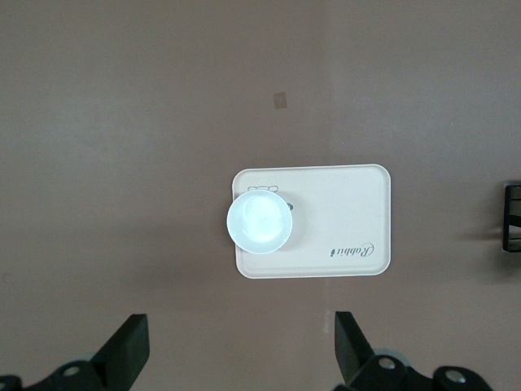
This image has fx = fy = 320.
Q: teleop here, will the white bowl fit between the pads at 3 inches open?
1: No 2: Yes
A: 1
